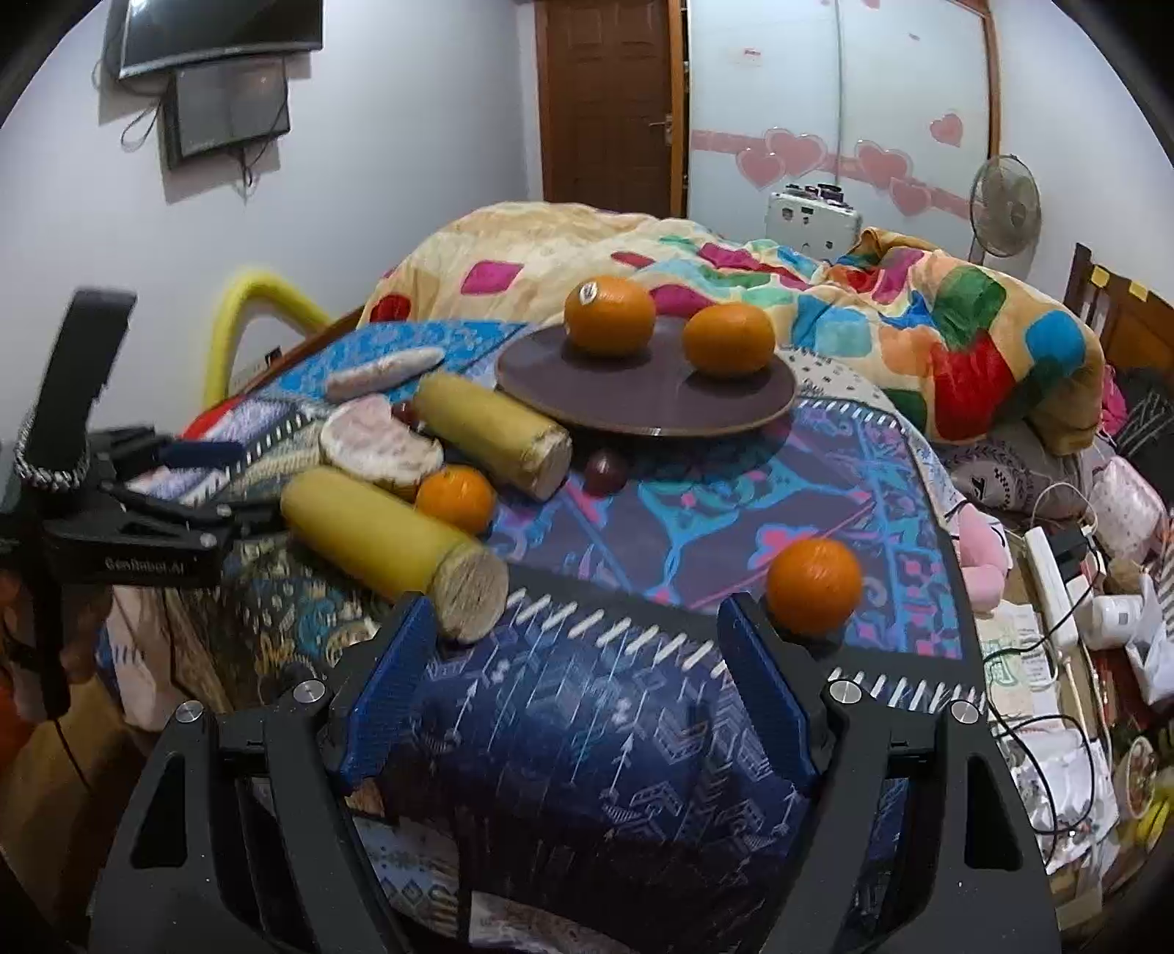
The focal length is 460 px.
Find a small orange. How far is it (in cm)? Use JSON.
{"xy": [454, 494], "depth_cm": 17.8}
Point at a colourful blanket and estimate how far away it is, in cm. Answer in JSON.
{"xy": [874, 312], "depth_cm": 54.8}
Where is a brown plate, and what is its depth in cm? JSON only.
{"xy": [654, 392], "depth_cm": 28.4}
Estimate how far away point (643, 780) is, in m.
0.11
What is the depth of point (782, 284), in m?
0.62
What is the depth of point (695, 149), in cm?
157.2
